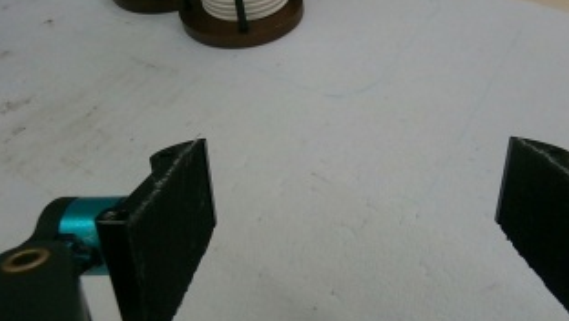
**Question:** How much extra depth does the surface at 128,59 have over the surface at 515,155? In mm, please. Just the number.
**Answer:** 239

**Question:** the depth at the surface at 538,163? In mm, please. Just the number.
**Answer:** 88

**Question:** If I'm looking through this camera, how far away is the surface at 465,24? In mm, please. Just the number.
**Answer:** 325

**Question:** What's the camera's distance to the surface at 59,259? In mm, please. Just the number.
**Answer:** 68

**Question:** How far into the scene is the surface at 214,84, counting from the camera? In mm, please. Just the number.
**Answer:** 304

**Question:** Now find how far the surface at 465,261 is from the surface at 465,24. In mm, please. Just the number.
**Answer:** 222

